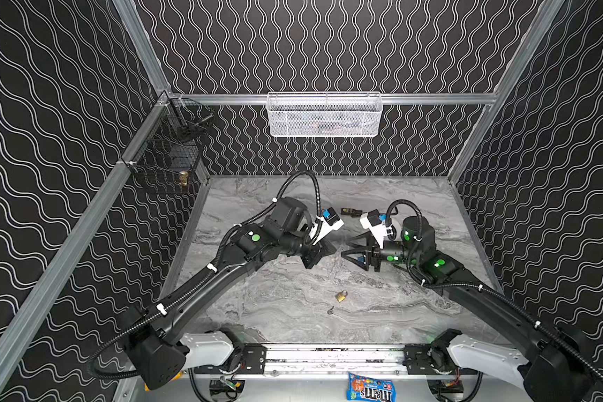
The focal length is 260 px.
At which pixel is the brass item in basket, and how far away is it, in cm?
(183, 174), 82.4 cm
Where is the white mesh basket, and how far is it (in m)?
(315, 114), 1.291 m
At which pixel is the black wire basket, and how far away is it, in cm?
(166, 154), 95.1 cm
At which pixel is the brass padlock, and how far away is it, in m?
(340, 296), 0.864 m
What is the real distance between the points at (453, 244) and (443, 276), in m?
0.515
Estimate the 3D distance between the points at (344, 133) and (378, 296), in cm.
57.3
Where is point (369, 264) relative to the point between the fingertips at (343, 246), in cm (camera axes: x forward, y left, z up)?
-6.6, -5.9, -3.4
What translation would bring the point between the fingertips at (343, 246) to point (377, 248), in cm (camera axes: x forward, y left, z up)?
-7.7, -7.7, 0.6
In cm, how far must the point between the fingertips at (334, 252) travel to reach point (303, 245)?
12.7
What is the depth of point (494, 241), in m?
0.974
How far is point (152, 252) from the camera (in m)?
0.875
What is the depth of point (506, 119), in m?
0.917
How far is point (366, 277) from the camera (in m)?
0.920
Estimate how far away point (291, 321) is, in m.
0.829
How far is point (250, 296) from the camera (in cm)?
87.7
